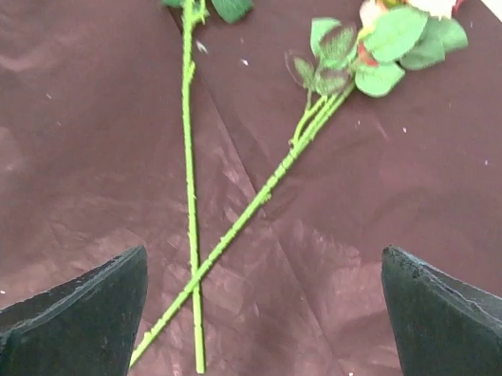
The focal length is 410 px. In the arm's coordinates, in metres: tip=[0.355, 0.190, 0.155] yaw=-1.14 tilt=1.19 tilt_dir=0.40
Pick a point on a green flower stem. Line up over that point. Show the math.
Green flower stem: at (332, 102)
Going straight down, the gripper lands at: (247, 292)
Offset right in the image ≈ 0.060 m
Offset up in the image ≈ 0.140 m
Image right, in the arm's axes = (cos(yaw), sin(yaw)) = (cos(-1.14), sin(-1.14)) = (0.418, -0.909)
Image up, in the arm's axes = (-sin(yaw), cos(yaw)) = (0.909, 0.418)
Move = offset right × image right + offset up × image up = 0.060 × (0.418, -0.909) + 0.140 × (0.909, 0.418) = (0.152, 0.004) m
Goal = tip + move = (0.355, 0.190) + (0.152, 0.004) = (0.507, 0.194) m
Length of the move = √(0.152² + 0.004²) = 0.152 m
Lined up already (within 0.02 m)? 0.152 ≥ 0.02, so no
